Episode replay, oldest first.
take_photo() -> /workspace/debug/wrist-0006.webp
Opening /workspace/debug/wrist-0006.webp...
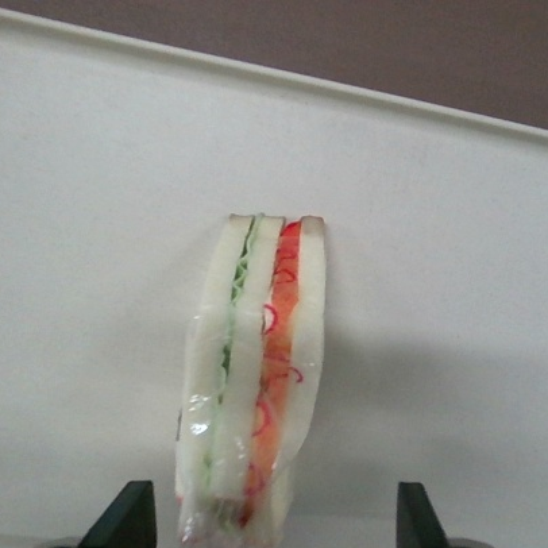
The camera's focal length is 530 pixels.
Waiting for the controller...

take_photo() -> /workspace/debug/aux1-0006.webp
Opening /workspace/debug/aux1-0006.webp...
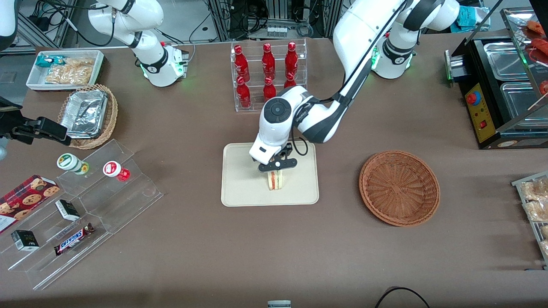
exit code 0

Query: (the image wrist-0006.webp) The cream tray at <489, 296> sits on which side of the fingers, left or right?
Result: Right.
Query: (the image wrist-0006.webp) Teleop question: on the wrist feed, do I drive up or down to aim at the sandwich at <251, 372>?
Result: Up.
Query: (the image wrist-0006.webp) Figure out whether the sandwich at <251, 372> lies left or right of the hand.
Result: Left.
